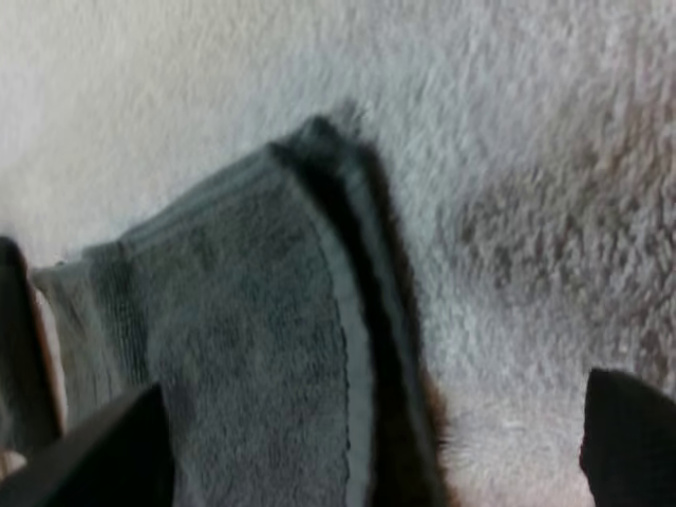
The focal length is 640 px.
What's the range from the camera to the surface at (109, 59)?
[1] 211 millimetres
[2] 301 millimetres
[2]
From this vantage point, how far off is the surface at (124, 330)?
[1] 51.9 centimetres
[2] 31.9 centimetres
[2]
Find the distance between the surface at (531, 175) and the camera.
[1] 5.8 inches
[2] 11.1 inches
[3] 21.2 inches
[1]
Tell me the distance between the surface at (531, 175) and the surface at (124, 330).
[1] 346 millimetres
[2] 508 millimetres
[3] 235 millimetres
[3]
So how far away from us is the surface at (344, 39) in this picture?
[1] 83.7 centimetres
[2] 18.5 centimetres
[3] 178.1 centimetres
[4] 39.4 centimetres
[2]
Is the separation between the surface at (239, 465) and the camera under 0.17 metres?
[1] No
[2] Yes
[1]
